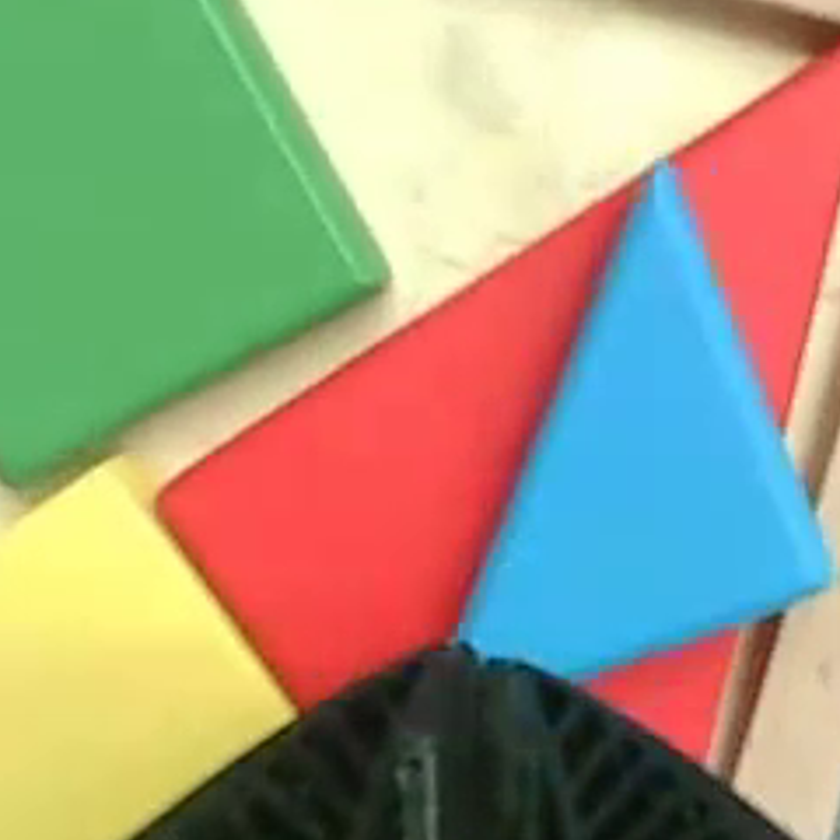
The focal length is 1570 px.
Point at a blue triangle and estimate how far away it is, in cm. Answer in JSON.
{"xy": [656, 530], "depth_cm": 11.8}
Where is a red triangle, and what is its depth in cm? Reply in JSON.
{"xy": [337, 523], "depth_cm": 12.7}
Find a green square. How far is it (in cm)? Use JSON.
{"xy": [89, 190], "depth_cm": 12.2}
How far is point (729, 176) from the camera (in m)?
0.122
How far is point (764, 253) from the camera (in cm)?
12.3
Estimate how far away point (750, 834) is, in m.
0.102
